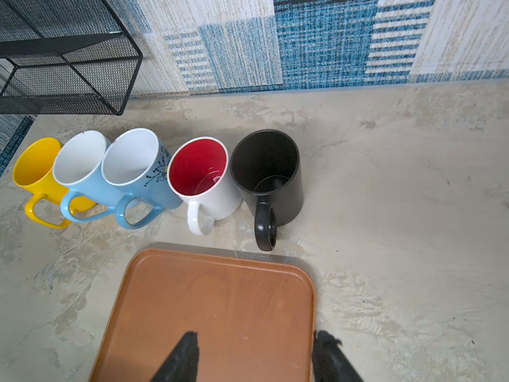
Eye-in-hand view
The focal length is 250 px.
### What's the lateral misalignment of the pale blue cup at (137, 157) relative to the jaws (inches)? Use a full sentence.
The left/right gap between the gripper fingers and the pale blue cup at (137, 157) measures 6.6 inches to the left.

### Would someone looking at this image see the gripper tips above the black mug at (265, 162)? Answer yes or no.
No.

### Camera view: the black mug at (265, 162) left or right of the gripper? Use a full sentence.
With respect to the fingers, the black mug at (265, 162) is located on the right.

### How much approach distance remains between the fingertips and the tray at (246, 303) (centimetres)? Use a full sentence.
The approach-axis offset between the TCP and the tray at (246, 303) is 16.6 centimetres.

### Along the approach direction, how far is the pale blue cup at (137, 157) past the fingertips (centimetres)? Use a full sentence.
The axial distance from the jaws to the pale blue cup at (137, 157) is 29.0 centimetres.

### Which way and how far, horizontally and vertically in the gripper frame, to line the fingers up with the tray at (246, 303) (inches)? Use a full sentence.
The alignment correction needed for the tray at (246, 303) in the gripper frame is 0.4 inches to the left and 6.0 inches down.

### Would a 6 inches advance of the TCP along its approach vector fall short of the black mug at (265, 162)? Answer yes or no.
yes

